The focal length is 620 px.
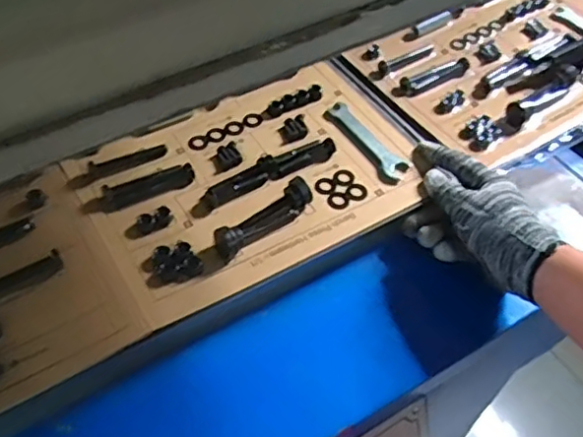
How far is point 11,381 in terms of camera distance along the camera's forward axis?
451 millimetres

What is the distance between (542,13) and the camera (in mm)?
817

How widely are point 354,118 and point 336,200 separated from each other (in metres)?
0.110

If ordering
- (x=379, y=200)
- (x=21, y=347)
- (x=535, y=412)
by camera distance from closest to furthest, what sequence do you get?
1. (x=21, y=347)
2. (x=379, y=200)
3. (x=535, y=412)

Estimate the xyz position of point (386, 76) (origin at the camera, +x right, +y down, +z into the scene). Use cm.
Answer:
(11.1, -16.7, 73.1)

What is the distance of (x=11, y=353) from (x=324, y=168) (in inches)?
12.55

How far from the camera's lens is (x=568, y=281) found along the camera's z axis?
0.455 metres

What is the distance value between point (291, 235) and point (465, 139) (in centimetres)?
23.8

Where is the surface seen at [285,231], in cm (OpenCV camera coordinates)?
(-0.6, 1.2, 54.7)

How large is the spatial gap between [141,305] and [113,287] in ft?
0.099

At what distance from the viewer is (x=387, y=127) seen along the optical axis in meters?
0.642

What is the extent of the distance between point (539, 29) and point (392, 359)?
512 mm

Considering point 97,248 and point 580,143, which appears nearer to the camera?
point 97,248

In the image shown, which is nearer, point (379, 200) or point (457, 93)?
point (379, 200)

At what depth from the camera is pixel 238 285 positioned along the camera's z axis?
50.9cm

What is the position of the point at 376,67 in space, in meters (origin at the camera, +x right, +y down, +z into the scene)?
(0.100, -0.179, 0.735)

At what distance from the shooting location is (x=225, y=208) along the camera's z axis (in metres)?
0.561

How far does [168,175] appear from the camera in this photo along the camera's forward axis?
0.575 metres

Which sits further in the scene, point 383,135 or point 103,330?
point 383,135

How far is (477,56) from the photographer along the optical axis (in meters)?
0.758

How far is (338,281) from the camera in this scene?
1.765 ft

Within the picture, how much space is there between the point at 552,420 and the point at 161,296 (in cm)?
127.4

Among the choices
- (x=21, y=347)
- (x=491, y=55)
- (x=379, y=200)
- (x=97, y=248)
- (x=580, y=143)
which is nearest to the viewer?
(x=21, y=347)
